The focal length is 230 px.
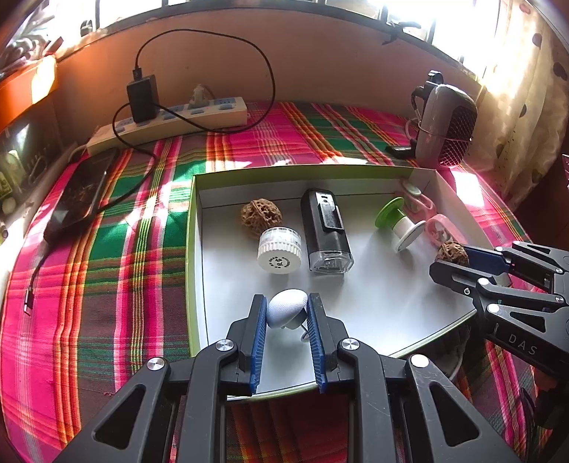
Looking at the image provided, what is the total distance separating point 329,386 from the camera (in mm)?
61

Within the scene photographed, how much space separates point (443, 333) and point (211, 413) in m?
0.12

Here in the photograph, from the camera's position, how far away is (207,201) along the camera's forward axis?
0.18 metres

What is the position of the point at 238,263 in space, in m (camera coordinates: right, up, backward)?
(-0.031, -0.021, -0.151)

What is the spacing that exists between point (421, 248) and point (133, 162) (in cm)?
33.4

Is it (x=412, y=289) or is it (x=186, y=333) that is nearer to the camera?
(x=186, y=333)

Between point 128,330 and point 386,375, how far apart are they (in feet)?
0.48

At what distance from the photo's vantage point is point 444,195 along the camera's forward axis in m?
0.20

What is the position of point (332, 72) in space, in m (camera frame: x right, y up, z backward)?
(0.095, 0.318, -0.368)

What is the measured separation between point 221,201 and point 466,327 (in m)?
0.22

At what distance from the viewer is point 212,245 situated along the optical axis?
158 mm

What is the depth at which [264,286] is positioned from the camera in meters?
0.14

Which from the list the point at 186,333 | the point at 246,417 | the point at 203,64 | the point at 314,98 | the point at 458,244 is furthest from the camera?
the point at 314,98

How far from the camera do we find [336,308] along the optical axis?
0.449ft

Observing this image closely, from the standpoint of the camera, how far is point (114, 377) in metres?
0.09

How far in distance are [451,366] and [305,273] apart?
0.12m

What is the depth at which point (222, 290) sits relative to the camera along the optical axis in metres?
0.14

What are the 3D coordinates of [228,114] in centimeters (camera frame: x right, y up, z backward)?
(-7.7, 16.3, -28.1)

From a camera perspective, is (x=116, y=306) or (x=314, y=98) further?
(x=314, y=98)

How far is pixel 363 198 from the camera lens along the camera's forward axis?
0.21 meters

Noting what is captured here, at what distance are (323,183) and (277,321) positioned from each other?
0.412ft

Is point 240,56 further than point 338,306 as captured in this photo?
Yes

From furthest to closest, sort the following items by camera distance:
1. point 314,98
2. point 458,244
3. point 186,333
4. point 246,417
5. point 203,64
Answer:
point 314,98
point 203,64
point 458,244
point 186,333
point 246,417
